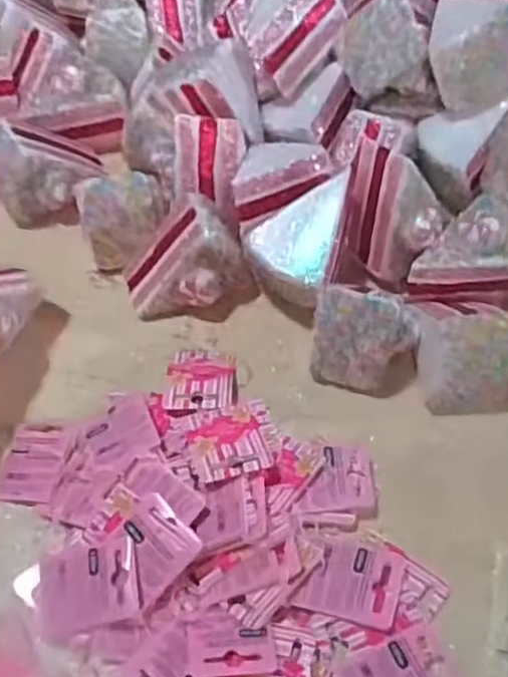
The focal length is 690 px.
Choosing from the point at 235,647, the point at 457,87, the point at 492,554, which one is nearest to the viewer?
the point at 235,647

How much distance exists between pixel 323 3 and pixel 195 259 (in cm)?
24.0

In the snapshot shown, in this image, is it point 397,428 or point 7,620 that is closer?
point 7,620

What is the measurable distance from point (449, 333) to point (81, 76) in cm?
38.5

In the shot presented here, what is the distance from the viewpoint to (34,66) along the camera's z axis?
2.144 feet

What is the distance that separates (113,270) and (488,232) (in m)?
0.277

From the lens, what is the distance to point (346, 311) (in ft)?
1.468

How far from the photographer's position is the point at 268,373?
49.4 cm

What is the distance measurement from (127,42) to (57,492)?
435mm

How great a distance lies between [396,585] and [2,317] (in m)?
0.301

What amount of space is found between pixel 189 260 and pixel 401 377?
0.560 feet

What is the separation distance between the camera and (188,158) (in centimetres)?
53.6

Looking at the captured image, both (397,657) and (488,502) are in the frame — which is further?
(488,502)

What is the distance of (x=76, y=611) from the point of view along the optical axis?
14.73 inches

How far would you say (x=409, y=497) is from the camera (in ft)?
1.443

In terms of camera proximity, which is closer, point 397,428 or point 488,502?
point 488,502

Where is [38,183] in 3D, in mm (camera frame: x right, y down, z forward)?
(-169, -119, 572)

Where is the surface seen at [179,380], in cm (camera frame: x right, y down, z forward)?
(-5.1, 3.0, 47.7)

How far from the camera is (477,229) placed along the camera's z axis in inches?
19.04

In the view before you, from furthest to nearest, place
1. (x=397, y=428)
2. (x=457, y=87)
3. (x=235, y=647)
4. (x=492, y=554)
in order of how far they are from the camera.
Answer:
1. (x=457, y=87)
2. (x=397, y=428)
3. (x=492, y=554)
4. (x=235, y=647)

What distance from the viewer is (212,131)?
52.3cm

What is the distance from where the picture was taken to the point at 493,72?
53.8 cm

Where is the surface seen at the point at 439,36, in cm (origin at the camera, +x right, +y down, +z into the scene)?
(13.7, -21.8, 53.8)
